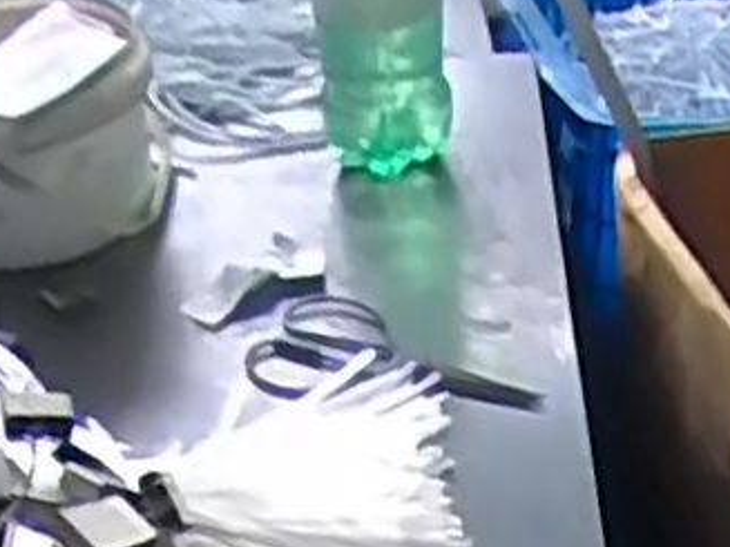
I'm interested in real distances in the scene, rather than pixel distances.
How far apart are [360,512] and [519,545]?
0.339 ft

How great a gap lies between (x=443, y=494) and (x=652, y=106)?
52.4 centimetres

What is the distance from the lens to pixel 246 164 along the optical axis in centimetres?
108.5

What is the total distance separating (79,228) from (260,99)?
0.188 m

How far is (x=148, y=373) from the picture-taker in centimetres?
98.0

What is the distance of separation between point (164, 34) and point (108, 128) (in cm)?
20.7

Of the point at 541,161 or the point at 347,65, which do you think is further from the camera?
the point at 541,161

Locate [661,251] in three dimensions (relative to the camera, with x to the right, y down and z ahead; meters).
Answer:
(0.197, -0.015, 0.981)

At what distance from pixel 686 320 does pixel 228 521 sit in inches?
13.18

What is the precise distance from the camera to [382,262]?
39.88 inches

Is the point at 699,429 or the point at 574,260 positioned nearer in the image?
the point at 699,429

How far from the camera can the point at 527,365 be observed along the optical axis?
0.923 metres

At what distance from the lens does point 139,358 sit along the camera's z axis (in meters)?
0.980

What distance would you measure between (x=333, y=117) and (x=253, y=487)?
0.357 m

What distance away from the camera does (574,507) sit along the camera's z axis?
815 mm

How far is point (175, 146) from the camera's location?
3.604 ft

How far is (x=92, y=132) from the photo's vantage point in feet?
3.110

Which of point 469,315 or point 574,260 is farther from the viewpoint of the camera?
point 574,260

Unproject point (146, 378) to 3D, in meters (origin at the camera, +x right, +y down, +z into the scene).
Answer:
(-0.141, 0.068, 0.981)

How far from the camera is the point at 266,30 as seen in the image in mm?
1141

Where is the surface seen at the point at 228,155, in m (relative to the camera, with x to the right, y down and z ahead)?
(-0.098, -0.085, 1.095)
